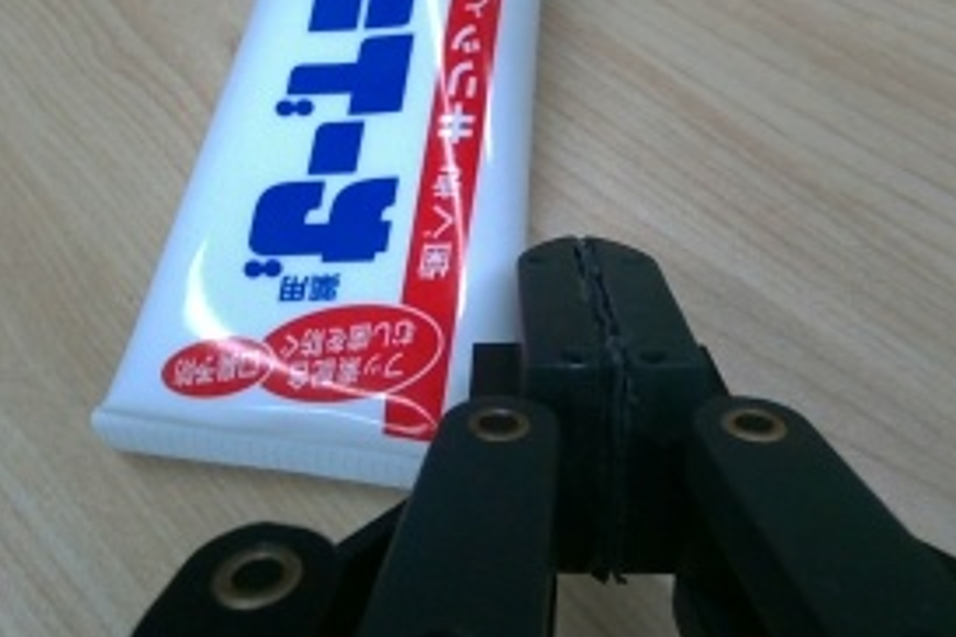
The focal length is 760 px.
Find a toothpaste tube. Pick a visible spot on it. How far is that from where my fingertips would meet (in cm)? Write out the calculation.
Where the fingertips would meet: pixel (577, 295), depth ≈ 11.2 cm
Toothpaste tube: pixel (330, 292), depth ≈ 10.5 cm
Forward = object depth − fingertip depth = 10.5 − 11.2 = -0.7 cm
Right of the fingertips ≈ -3.4 cm
Down from the fingertips ≈ -0.1 cm
Distance = √(forward² + right² + down²) = √((-0.7)² + (-3.4)² + (-0.1)²) = 3.5 cm
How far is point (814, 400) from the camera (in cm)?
11.1
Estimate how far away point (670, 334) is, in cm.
7.9
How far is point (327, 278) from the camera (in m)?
0.105
